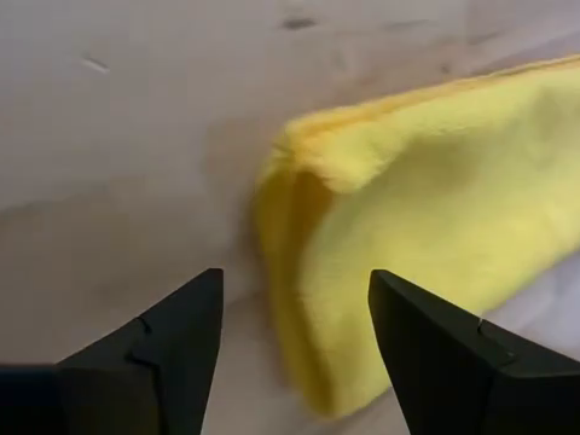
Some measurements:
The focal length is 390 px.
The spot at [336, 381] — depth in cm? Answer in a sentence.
Measured from the camera, the spot at [336, 381] is 13.0 cm away.
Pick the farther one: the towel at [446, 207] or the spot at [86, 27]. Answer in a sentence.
Comparing how far the towel at [446, 207] and the spot at [86, 27] are from the camera, the farther is the towel at [446, 207].
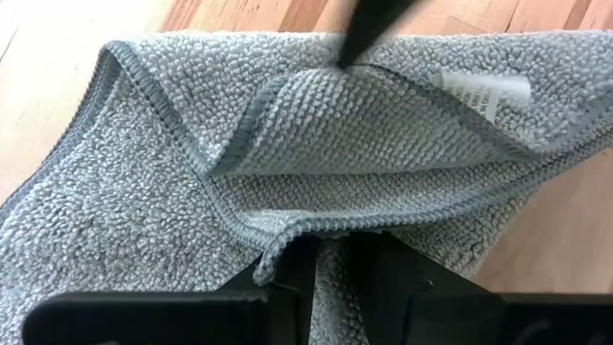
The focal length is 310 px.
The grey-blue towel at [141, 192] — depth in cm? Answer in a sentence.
Measured from the camera, the grey-blue towel at [141, 192] is 10.4 cm away.
